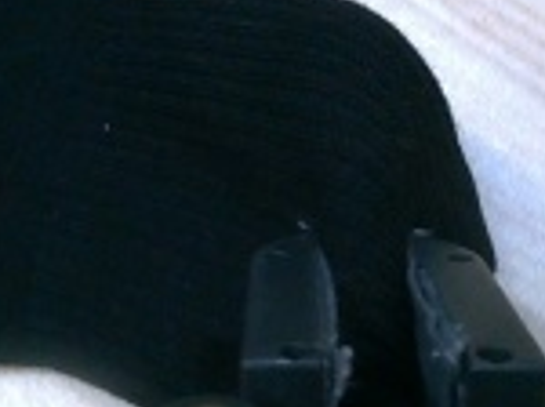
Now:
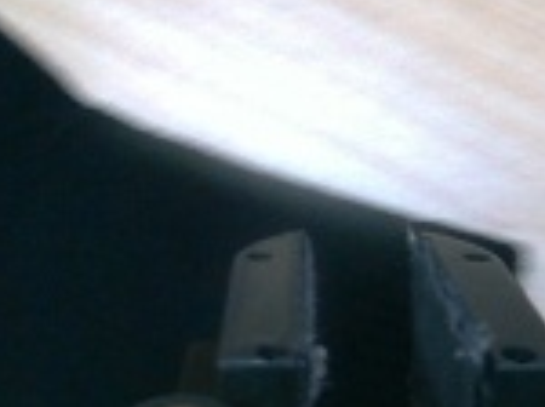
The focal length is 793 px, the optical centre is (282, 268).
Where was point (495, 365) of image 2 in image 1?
on the gripper
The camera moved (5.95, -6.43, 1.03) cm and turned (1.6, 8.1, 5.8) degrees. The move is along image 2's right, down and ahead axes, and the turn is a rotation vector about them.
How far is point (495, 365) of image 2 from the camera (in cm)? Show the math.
In image 1: it moves with the camera, so can't triangulate
Estimated depth ~ 7.4 cm
